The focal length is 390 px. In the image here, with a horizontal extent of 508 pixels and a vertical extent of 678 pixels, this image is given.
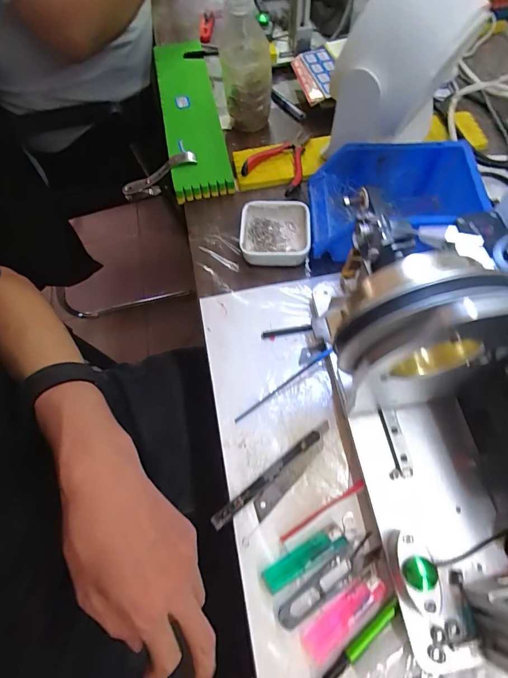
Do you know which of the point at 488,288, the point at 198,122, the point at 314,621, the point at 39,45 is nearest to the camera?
the point at 488,288

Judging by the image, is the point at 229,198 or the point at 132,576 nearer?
the point at 132,576

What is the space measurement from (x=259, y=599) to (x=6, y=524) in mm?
225

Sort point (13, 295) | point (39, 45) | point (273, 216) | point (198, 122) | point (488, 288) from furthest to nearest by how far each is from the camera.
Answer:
point (39, 45) → point (198, 122) → point (273, 216) → point (13, 295) → point (488, 288)

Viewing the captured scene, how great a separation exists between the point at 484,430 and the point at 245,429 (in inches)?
8.67

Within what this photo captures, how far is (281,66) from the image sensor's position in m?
0.651

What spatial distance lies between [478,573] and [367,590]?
8.8 centimetres

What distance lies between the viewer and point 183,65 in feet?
2.158

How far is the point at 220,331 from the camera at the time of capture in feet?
1.442

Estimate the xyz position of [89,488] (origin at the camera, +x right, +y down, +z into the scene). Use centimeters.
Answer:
(-10.7, 9.7, 25.3)

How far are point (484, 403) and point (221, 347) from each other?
0.261 m

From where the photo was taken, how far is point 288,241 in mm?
479

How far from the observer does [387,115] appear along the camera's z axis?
1.563 ft

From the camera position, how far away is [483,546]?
321 millimetres

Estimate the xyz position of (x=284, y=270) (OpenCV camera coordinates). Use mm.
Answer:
(36, -81, 465)

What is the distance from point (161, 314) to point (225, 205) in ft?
2.525

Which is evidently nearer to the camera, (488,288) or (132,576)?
(488,288)

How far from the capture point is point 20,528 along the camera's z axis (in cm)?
33.8

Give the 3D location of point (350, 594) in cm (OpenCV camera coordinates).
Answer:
(8.0, 21.2, 32.2)

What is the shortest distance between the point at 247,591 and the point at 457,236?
1.061 feet

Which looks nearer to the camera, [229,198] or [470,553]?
[470,553]

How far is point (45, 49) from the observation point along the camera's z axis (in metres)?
0.654

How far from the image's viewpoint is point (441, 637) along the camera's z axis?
29.4cm
